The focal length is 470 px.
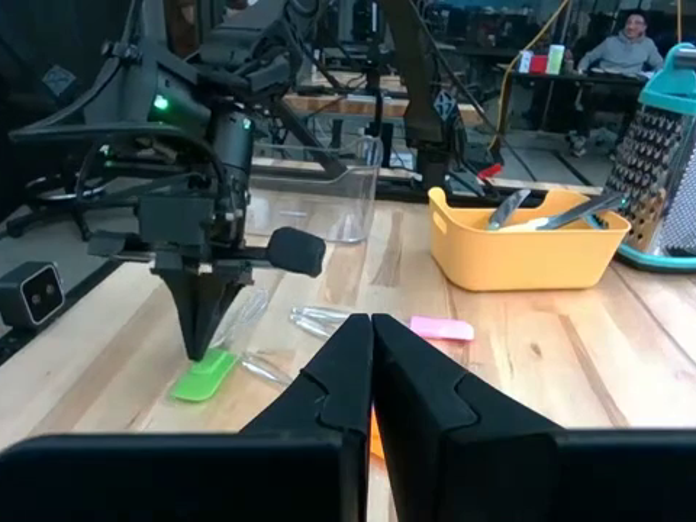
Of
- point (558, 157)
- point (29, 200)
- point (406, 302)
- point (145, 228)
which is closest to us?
point (145, 228)

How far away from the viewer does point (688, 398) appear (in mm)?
384

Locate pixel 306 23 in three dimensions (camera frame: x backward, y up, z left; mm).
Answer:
(-394, 199, 35)

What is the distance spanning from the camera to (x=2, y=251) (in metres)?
2.44

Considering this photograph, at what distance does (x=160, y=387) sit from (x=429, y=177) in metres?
0.54

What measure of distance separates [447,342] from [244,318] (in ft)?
0.63

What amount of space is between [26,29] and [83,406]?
2864 mm

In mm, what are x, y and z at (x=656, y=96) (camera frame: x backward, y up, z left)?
(-572, 198, -370)

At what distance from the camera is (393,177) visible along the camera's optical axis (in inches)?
32.27

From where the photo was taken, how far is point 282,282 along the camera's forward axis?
1.693ft

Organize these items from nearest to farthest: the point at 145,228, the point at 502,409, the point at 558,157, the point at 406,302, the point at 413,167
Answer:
the point at 502,409, the point at 145,228, the point at 406,302, the point at 413,167, the point at 558,157

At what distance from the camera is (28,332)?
402 mm

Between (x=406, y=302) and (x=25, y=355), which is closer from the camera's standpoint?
(x=25, y=355)

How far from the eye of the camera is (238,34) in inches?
13.70

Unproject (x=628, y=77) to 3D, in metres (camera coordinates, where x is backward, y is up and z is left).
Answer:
(-3.232, 1.246, -1.903)

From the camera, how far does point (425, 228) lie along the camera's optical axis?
0.67 metres

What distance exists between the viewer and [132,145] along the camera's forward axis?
11.96 inches

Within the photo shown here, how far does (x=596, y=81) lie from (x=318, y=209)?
3.45m

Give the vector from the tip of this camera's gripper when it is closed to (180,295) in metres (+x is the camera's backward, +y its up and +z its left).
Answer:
(-0.242, -0.007, 0.134)

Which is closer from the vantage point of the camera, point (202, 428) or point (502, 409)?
point (502, 409)

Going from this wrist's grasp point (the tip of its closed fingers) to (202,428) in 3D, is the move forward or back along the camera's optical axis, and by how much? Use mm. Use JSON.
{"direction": "forward", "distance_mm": 218}

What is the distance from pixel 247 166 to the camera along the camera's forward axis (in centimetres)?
36.1

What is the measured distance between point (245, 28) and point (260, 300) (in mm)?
251

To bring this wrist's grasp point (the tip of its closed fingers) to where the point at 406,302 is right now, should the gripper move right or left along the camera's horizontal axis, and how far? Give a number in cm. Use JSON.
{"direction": "right", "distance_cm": 5.3}

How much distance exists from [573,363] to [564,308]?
3.77 inches

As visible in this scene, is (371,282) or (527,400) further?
(371,282)

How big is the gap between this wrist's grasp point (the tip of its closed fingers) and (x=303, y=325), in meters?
0.34
